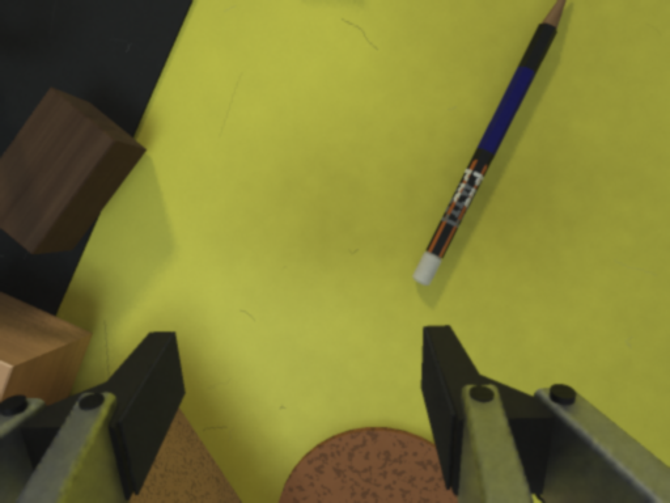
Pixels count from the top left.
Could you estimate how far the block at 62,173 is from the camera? 187 mm or so.
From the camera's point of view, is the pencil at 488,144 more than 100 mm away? Yes.
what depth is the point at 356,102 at Looks like 205 mm.
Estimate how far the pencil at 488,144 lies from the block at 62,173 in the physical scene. Just about 163 mm.
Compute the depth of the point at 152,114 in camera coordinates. Estimated at 212 mm.
